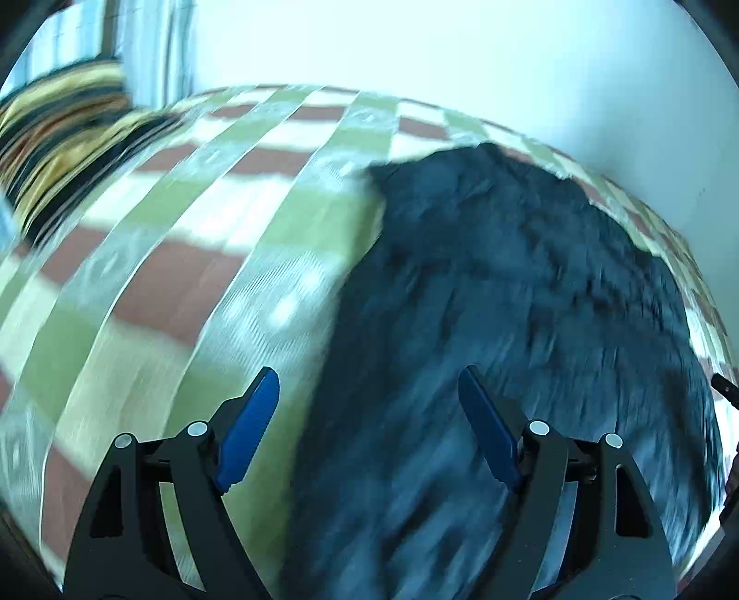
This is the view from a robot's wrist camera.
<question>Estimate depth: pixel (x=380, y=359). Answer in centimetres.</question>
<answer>Approximately 16.1 cm.</answer>
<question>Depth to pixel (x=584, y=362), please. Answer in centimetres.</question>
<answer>Around 17.4 cm.</answer>
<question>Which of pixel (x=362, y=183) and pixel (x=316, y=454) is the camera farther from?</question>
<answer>Pixel (x=362, y=183), I'd say.</answer>
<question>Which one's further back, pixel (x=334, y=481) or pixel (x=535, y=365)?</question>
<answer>The more distant is pixel (x=535, y=365).</answer>
